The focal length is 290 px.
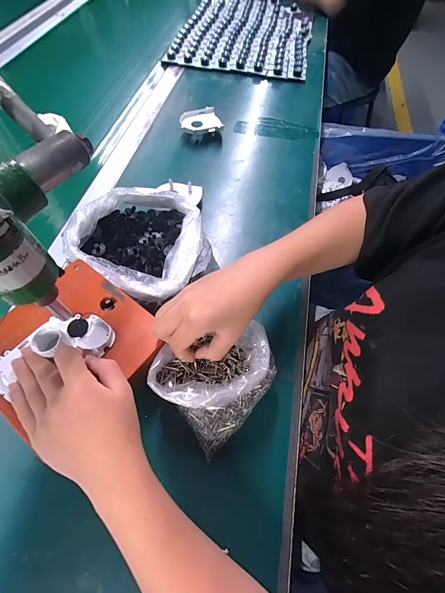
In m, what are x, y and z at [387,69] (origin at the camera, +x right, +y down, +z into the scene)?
(0.599, -0.828, 1.011)

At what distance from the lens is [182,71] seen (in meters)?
0.683

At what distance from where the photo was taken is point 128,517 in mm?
219

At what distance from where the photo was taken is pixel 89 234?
39.2 cm

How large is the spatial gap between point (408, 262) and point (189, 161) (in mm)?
416

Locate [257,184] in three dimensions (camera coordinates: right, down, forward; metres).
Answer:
(0.061, -0.199, 0.501)

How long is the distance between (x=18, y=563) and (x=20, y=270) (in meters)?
0.278

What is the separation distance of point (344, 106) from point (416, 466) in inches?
52.63

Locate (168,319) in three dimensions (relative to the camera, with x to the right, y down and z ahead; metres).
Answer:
(-0.051, 0.021, 0.271)

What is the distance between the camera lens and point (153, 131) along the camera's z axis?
23.10 inches

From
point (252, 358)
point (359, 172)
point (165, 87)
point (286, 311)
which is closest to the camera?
point (252, 358)

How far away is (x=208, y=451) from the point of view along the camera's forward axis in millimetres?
310

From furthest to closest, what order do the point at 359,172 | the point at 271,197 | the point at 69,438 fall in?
1. the point at 359,172
2. the point at 271,197
3. the point at 69,438

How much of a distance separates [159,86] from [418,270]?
67.5 cm

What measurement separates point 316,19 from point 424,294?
99.3cm

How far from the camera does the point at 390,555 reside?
0.161 metres

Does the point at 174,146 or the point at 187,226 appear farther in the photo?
the point at 174,146

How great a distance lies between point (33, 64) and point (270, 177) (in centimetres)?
161.1

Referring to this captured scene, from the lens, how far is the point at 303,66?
0.669 m

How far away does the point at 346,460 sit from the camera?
213 millimetres

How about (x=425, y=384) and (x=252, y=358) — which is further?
(x=252, y=358)

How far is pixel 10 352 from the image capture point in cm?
28.7

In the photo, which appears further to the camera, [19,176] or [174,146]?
[174,146]
